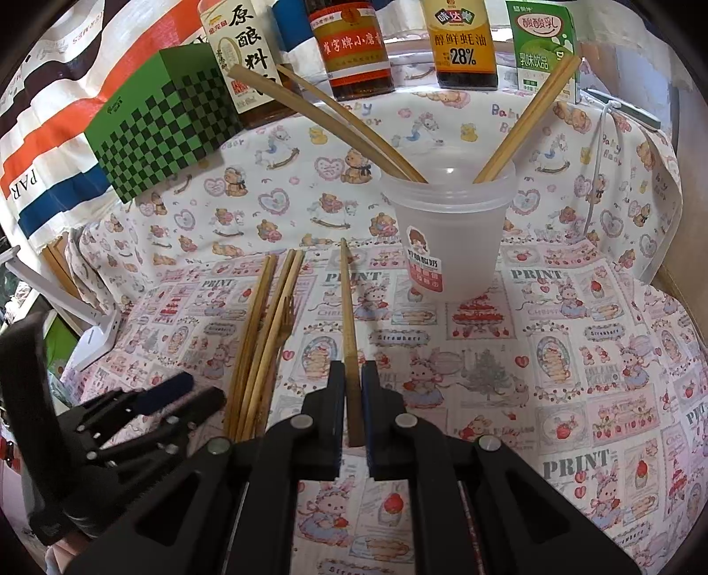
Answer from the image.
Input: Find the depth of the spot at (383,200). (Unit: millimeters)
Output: 255 millimeters
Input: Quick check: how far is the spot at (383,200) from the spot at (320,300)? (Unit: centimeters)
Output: 11.7 centimeters
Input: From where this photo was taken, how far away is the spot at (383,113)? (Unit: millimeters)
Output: 187 millimeters
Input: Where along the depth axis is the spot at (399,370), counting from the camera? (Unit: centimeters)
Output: 17.9 centimeters
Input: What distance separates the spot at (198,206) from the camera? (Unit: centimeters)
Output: 27.4 centimeters
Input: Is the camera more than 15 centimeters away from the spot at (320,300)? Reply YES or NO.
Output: YES
